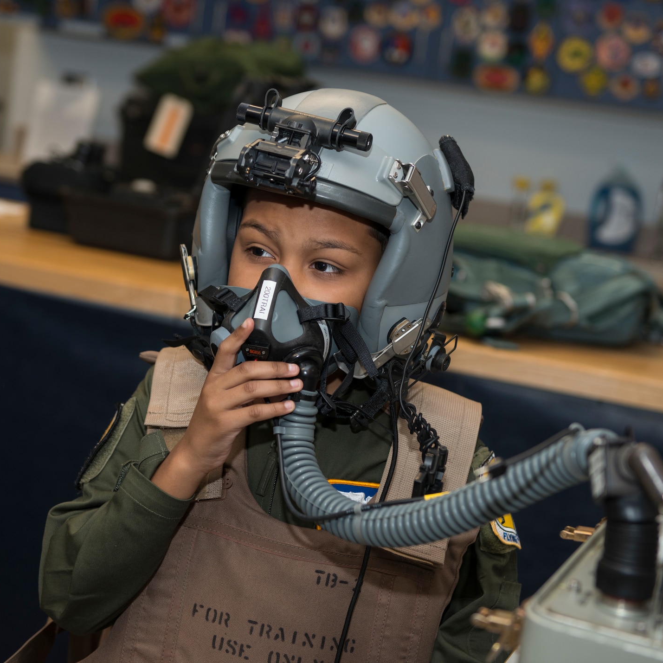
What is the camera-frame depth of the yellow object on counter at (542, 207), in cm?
396.7
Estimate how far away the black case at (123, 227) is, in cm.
221.1
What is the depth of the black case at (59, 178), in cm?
236.9
